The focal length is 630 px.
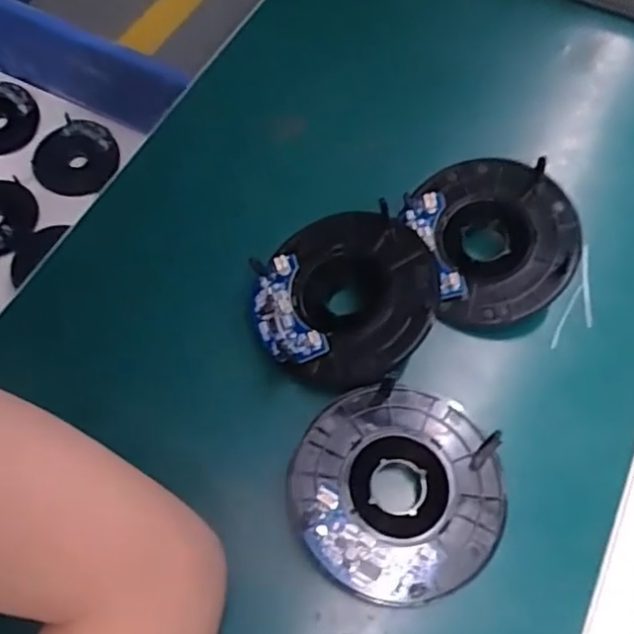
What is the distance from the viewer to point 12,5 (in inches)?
28.14

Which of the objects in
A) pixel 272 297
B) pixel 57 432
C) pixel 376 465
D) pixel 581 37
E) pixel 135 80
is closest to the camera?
pixel 57 432

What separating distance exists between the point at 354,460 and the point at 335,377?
4.5cm

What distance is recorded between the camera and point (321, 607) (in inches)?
11.88

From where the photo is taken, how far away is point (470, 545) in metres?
0.30

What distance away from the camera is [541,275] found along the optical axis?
0.36 metres

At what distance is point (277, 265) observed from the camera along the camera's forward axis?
0.36 m

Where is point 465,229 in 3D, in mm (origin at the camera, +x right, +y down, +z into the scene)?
(90, -53, 380)

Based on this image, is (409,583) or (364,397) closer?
(409,583)

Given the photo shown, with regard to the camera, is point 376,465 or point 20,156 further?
point 20,156

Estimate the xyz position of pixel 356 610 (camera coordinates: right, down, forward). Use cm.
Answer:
(1.9, 13.9, 29.9)

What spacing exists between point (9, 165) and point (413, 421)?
26.16 inches

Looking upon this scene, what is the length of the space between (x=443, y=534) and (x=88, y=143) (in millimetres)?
691

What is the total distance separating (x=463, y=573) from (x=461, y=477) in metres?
0.04

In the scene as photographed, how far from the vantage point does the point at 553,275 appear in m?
0.35

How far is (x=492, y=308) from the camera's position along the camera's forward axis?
1.176 feet

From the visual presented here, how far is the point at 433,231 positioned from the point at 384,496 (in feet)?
0.52

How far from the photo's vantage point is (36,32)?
28.85 inches

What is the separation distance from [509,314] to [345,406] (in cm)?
11.0

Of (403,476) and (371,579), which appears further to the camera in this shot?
(403,476)

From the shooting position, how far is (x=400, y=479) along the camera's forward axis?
31.5 cm

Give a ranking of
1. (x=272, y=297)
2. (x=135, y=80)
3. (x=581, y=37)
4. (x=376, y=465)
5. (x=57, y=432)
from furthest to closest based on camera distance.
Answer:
(x=135, y=80) > (x=581, y=37) > (x=272, y=297) > (x=376, y=465) > (x=57, y=432)

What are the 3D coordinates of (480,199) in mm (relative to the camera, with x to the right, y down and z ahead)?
(97, -69, 374)
